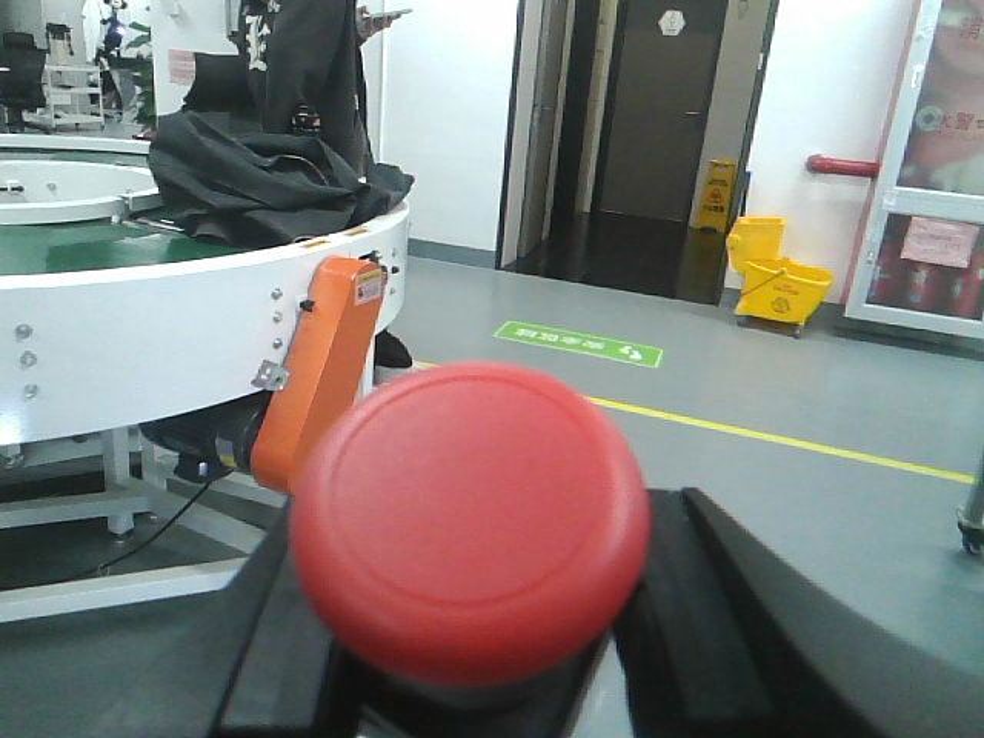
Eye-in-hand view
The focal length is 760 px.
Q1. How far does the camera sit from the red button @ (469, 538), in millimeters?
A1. About 74 mm

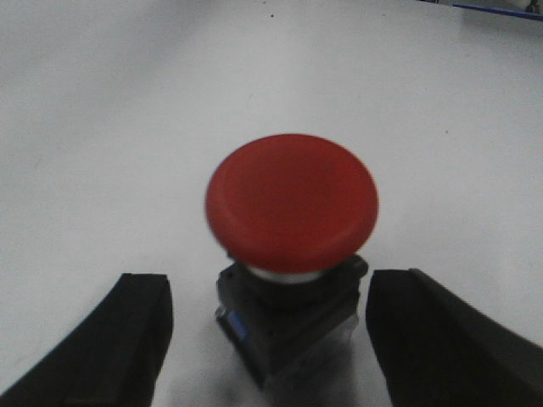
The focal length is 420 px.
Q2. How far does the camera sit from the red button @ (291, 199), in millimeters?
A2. About 87 mm

